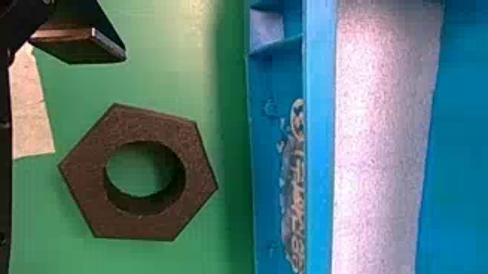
The camera is separated from the black hexagonal nut near (125, 216) by 0.210 m.
Edge to edge, the black hexagonal nut near (125, 216) spans 0.094 m.
